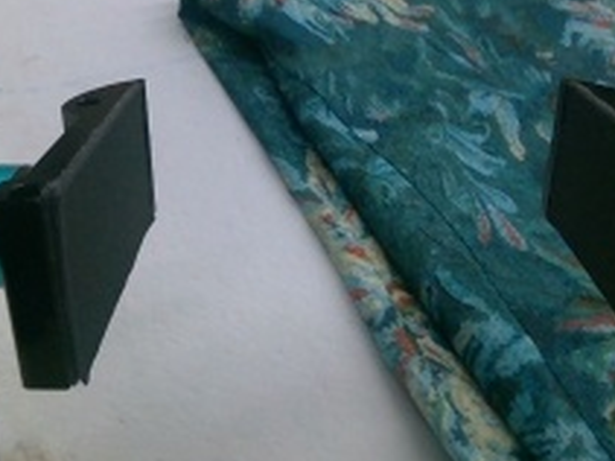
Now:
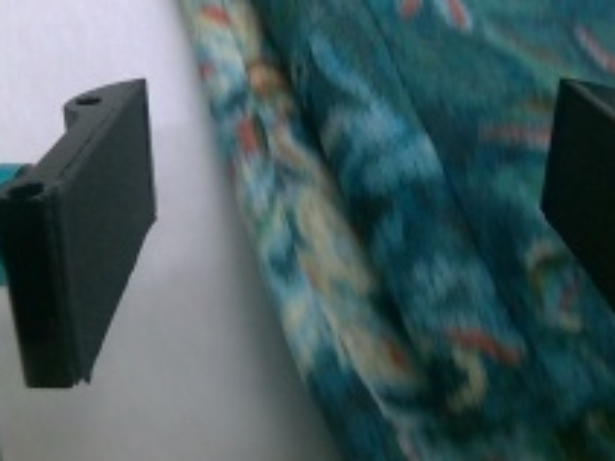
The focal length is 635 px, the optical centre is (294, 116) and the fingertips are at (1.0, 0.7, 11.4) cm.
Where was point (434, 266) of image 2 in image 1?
[559, 427]
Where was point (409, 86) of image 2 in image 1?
[505, 298]
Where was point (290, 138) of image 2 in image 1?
[432, 343]
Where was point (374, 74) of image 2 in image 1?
[484, 293]
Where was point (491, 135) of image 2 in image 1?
[562, 328]
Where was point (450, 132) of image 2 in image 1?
[538, 329]
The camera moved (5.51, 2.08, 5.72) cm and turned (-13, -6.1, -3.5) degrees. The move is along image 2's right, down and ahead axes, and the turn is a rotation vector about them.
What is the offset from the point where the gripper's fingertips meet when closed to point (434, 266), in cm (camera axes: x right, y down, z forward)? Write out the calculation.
Same point in image 1: (559, 427)
Lens distortion: small
Corrected for the turn = (559, 427) rotated by (13, 6.1, 3.5) degrees = (601, 290)
Disparity in x = 601 - 434 = 167 px
Pixels from centre = 601 - 294 = 307 px
Depth = (focal length · move right - pixels from centre · move ahead) / disparity = (635 · 5.51 - 307 · 5.72) / 167 = (3498.85 - 1756.04) / 167 = 1742.81 / 167 = 10.4 cm
Right of the camera = (x - centre x) · depth / focal length = (434 - 294) · 10.4 / 635 = 2.3 cm
Down from the camera = (y - centre y) · depth / focal length = (266 - 116) · 10.4 / 635 = 2.5 cm
Offset = (right, down, depth) - fingertips = (2.3, 2.5, 10.4) - (1.0, 0.7, 11.4) = (1.3, 1.8, -1.0) cm
Between the fingers? maybe
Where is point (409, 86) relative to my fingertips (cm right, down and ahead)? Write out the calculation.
Same point in image 1: (505, 298)
Lens distortion: small
Corrected for the turn = (505, 298) rotated by (13, 6.1, 3.5) degrees = (565, 168)
Disparity in x = 565 - 409 = 156 px
Pixels from centre = 565 - 294 = 271 px
Depth = (focal length · move right - pixels from centre · move ahead) / disparity = (635 · 5.51 - 271 · 5.72) / 156 = (3498.85 - 1550.12) / 156 = 1948.73 / 156 = 12.5 cm
Right of the camera = (x - centre x) · depth / focal length = (409 - 294) · 12.5 / 635 = 2.3 cm
Down from the camera = (y - centre y) · depth / focal length = (86 - 116) · 12.5 / 635 = -0.6 cm
Offset = (right, down, depth) - fingertips = (2.3, -0.6, 12.5) - (1.0, 0.7, 11.4) = (1.3, -1.3, 1.1) cm
Between the fingers? no
